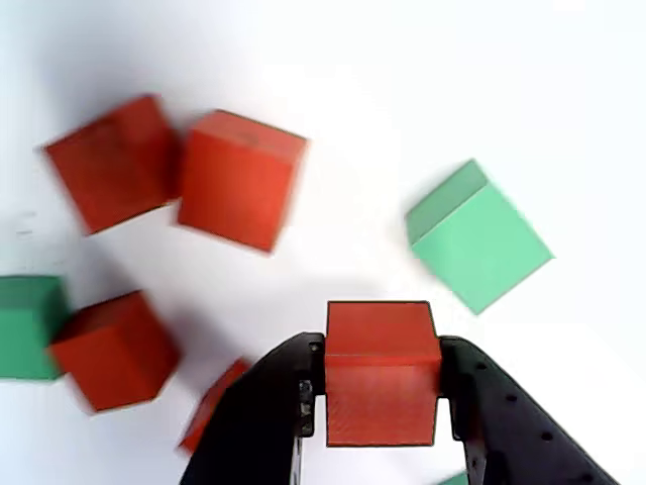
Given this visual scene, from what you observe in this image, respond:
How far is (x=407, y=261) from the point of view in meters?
0.131

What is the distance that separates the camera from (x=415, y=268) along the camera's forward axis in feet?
0.431

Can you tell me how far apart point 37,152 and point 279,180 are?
0.068 meters

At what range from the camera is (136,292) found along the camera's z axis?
134 mm

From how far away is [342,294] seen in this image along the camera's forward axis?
135 millimetres

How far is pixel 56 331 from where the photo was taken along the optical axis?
11.9 cm

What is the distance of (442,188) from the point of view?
121 millimetres

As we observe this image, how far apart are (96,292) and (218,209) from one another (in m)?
0.056

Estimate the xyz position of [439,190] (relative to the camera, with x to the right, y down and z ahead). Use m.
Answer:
(0.017, -0.011, 0.121)

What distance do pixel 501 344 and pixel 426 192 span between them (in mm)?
48

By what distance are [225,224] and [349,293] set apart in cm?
3.9

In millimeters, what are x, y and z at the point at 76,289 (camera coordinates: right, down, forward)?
(-79, 14, 134)

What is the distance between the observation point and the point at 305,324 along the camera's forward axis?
13.8cm

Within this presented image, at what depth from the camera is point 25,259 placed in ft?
0.420
